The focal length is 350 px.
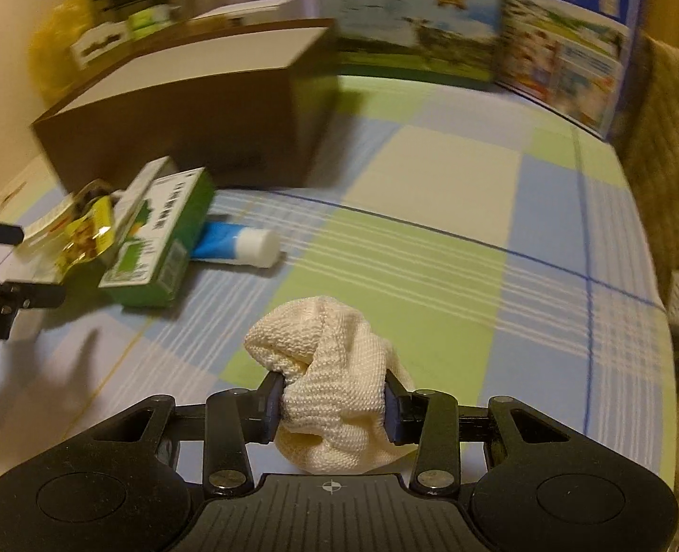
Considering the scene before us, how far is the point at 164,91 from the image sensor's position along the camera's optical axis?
25.2 cm

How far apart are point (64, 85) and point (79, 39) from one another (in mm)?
228

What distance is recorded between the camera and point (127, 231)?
0.805ft

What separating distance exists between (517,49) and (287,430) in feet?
1.970

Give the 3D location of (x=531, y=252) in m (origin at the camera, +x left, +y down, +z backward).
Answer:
(-0.156, -0.020, -0.260)

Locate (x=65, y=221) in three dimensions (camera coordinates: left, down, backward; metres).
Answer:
(0.269, -0.058, -0.271)

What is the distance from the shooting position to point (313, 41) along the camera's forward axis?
291 millimetres

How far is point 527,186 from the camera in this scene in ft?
1.043

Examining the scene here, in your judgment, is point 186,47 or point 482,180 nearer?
point 482,180

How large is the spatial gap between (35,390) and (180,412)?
9.00 inches

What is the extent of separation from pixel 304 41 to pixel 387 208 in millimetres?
303

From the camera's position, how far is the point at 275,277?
256mm

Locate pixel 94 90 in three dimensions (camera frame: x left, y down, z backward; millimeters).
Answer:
(351, -275, -372)

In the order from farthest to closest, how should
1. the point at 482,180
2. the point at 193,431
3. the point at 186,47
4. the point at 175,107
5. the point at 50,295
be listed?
the point at 186,47
the point at 482,180
the point at 175,107
the point at 50,295
the point at 193,431

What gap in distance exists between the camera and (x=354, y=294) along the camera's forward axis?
243 mm

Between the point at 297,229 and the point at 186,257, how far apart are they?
0.304ft

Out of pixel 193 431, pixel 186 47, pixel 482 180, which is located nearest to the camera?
pixel 193 431

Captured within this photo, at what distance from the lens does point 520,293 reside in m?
0.234

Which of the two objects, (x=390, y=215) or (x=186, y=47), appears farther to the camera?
(x=186, y=47)

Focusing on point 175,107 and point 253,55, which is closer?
point 175,107

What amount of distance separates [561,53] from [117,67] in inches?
26.37

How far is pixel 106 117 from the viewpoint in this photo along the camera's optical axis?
27.2 cm

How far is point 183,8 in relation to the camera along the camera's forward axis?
54.54 inches
